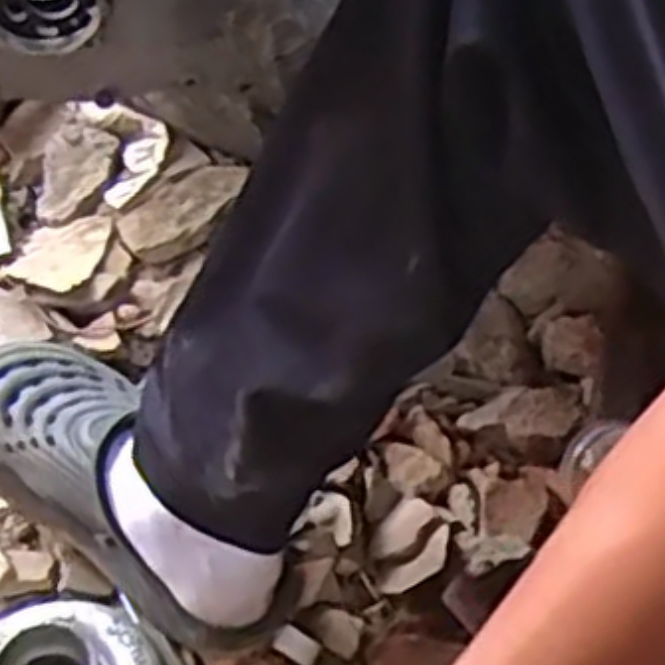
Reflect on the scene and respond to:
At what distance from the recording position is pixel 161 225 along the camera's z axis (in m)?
0.930

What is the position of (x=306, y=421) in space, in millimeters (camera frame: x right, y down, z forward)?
(-14, 48, 627)

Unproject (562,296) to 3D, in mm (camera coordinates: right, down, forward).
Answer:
(181, -28, 913)

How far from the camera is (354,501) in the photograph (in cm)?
79.7

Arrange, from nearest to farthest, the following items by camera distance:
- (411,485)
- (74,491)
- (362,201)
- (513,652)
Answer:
(513,652)
(362,201)
(74,491)
(411,485)

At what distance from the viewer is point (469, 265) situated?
1.821 feet

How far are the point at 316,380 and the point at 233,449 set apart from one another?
0.250 ft

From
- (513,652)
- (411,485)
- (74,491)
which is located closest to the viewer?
(513,652)

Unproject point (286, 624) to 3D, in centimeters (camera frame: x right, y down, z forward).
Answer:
(-2.9, 18.3, 74.0)

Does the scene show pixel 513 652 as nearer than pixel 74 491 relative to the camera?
Yes

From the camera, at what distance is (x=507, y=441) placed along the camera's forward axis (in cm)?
83.4

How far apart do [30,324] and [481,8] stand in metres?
0.508

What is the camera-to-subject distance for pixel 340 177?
0.572 m

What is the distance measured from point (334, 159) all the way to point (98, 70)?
25.6 centimetres

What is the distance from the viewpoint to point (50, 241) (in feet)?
3.060

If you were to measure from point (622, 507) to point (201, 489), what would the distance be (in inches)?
11.57

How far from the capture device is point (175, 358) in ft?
2.203

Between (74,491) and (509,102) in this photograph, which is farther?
(74,491)

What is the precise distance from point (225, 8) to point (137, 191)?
0.242 m

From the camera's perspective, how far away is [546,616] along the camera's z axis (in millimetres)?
434

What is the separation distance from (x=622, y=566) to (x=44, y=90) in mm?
527

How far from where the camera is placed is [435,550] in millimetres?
764

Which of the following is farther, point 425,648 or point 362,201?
point 425,648
